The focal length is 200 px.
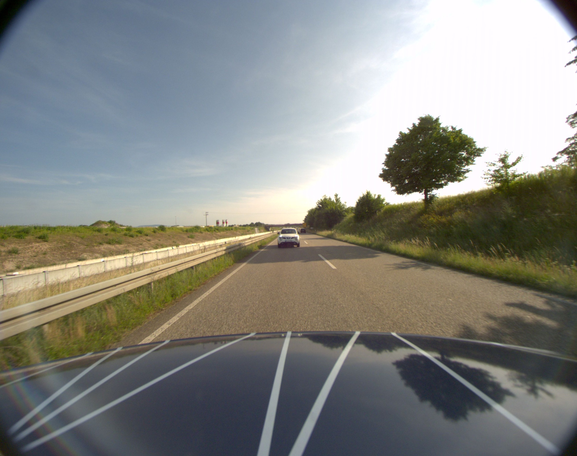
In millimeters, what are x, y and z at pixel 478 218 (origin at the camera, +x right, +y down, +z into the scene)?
(9766, -613, 10460)

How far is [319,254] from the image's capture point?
12612 millimetres

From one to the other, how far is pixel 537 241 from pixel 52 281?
2824 centimetres

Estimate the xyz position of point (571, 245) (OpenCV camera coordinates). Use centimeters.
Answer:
(949, 50, 683)

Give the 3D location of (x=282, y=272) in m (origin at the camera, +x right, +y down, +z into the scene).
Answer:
(-0.25, 1.60, 7.67)

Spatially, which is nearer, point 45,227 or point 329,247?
point 329,247

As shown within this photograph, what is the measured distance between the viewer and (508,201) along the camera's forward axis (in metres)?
11.3

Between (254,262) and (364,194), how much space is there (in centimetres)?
2787

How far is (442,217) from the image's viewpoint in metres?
15.2

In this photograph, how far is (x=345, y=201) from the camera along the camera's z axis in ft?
166

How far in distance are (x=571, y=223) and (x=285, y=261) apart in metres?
11.2

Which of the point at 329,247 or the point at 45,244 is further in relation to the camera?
the point at 45,244

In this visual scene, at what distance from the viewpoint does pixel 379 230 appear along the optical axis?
22384 millimetres

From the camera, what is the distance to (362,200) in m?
32.0

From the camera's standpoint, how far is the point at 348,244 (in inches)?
754

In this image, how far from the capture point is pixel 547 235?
7.85 m

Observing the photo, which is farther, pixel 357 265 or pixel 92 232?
pixel 92 232

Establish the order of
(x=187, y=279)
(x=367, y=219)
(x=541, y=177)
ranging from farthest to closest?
(x=367, y=219) → (x=541, y=177) → (x=187, y=279)

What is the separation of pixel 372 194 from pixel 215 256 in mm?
28965

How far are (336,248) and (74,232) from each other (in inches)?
2364

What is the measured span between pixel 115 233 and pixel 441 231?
7108 centimetres

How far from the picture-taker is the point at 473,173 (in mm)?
15807

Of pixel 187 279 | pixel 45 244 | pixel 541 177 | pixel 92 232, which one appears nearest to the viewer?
pixel 187 279
